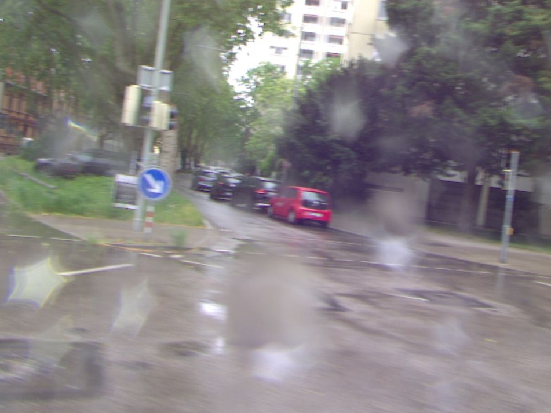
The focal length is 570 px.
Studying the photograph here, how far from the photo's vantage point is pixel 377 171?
30.4m

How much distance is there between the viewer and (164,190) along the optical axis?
11.7 m

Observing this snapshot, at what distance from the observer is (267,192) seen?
26.8 m

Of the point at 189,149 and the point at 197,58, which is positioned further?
the point at 197,58

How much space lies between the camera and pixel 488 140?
21.9 m

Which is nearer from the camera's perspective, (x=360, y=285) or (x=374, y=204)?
(x=360, y=285)

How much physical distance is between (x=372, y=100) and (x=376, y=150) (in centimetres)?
279

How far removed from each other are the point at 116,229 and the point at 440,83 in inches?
639

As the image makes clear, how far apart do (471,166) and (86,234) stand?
67.8ft

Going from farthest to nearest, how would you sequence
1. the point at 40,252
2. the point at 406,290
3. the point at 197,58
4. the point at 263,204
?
the point at 197,58, the point at 263,204, the point at 40,252, the point at 406,290

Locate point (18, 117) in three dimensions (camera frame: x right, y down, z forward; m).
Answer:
(-33.85, -11.45, 81.75)

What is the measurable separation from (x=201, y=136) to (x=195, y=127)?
0.20m

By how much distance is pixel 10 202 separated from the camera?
55.0 ft

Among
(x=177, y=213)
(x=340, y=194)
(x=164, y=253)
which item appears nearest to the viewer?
(x=164, y=253)

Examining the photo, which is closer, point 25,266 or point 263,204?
point 25,266

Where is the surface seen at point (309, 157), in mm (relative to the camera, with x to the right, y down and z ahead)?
(1830, -2477, 30267)

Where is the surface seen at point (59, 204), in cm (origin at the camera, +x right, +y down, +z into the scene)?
(-544, -6, 1554)

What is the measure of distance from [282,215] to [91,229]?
13143 mm

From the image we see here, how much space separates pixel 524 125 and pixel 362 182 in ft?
45.6

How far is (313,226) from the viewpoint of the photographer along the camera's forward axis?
77.0 ft

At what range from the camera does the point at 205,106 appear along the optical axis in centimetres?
1160

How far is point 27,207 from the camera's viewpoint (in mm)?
15229

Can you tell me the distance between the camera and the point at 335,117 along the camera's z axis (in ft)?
100
